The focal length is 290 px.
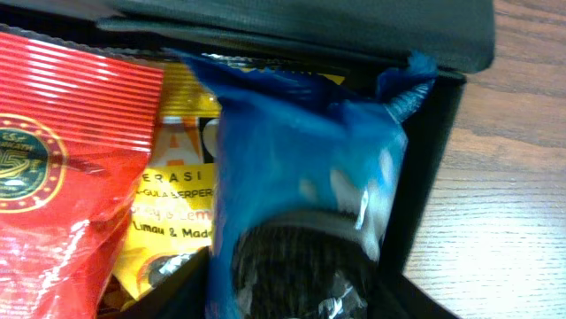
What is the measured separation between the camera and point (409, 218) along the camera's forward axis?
87 millimetres

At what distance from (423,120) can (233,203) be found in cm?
5.4

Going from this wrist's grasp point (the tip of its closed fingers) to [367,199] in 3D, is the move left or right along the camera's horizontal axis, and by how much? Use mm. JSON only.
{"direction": "right", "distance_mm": 20}

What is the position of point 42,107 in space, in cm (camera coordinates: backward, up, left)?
(-7.9, 1.5, 6.8)

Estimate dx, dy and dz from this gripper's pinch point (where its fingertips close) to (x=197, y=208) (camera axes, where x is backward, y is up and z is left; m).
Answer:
(-0.011, 0.016, 0.032)

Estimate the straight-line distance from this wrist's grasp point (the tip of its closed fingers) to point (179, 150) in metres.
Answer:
0.054

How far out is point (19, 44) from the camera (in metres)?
0.075

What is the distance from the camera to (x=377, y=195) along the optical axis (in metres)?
0.066

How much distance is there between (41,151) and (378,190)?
0.092 meters

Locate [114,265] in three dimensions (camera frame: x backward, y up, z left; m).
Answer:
(-0.118, -0.044, 0.071)

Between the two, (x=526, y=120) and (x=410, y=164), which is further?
(x=526, y=120)

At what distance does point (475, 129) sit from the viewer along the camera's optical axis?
0.165 m

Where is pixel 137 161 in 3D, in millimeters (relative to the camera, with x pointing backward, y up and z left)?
(-88, 0, 46)

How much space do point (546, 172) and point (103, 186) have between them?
24.7 centimetres

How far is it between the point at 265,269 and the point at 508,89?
174 millimetres

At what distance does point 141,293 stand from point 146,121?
81 millimetres

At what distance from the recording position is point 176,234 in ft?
0.365

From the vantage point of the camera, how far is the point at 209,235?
0.110 meters

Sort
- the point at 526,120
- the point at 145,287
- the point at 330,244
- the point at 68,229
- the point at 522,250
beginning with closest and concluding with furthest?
the point at 330,244 < the point at 68,229 < the point at 145,287 < the point at 526,120 < the point at 522,250

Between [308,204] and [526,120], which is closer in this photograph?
[308,204]

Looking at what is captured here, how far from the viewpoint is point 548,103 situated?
0.167 meters

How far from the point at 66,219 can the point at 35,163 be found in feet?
0.060

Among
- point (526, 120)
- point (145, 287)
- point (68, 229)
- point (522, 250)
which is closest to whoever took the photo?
point (68, 229)

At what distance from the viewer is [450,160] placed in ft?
0.554

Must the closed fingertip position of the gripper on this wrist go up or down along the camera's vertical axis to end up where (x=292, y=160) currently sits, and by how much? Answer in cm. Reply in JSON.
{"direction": "up", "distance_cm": 3.4}

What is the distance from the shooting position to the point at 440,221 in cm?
18.4

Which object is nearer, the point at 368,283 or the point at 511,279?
the point at 368,283
